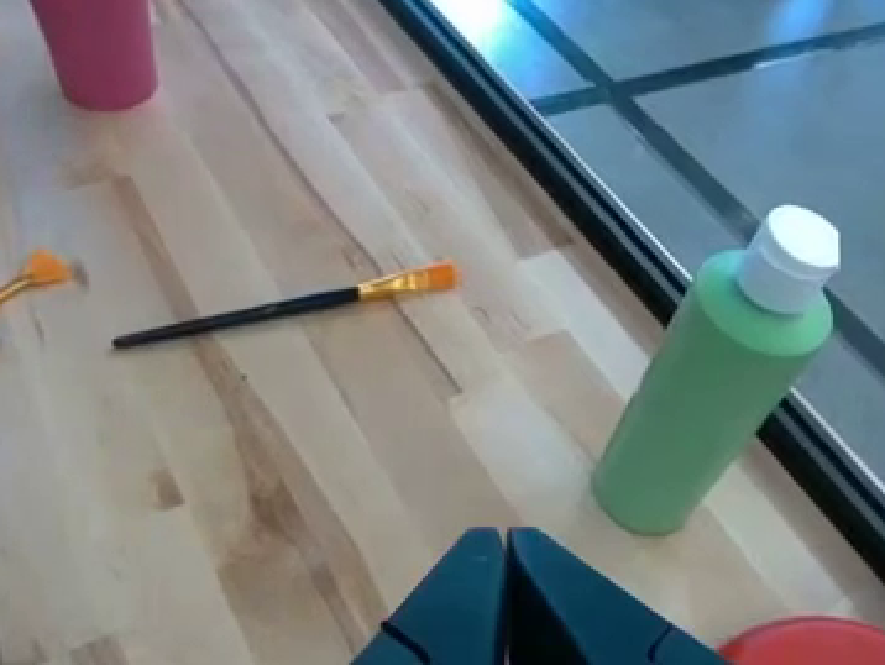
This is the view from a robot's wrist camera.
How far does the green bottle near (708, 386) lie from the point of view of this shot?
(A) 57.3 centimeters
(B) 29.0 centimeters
B
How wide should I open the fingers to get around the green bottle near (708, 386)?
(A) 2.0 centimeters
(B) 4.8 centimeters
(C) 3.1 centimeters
B
